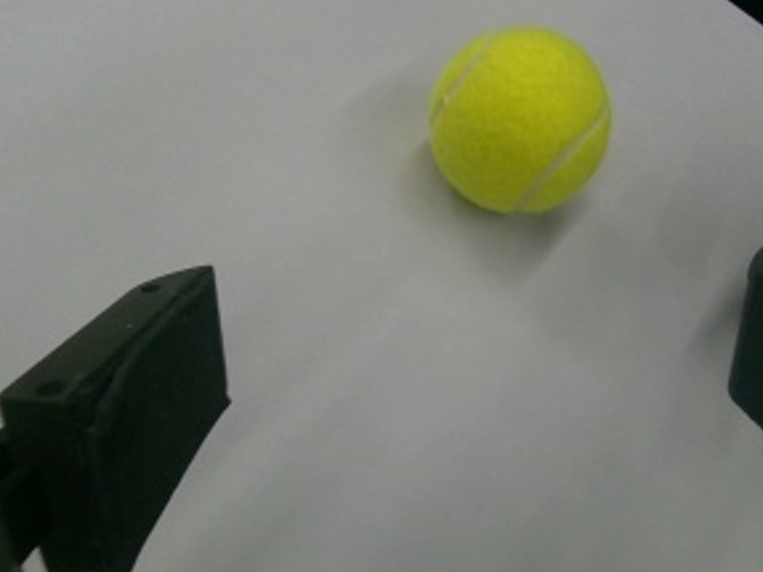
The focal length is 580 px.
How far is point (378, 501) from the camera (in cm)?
17.7
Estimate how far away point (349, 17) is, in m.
0.259
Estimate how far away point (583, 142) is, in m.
0.192
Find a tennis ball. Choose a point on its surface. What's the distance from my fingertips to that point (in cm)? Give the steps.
Where the fingertips would meet: pixel (469, 317), depth ≈ 11.2 cm
Tennis ball: pixel (522, 115), depth ≈ 18.5 cm
Forward = object depth − fingertip depth = 18.5 − 11.2 = 7.3 cm
Right of the fingertips ≈ 2.4 cm
Down from the fingertips ≈ -6.1 cm
Straight-line distance = √(forward² + right² + down²) = √(7.3² + 2.4² + (-6.1)²) = 9.8 cm
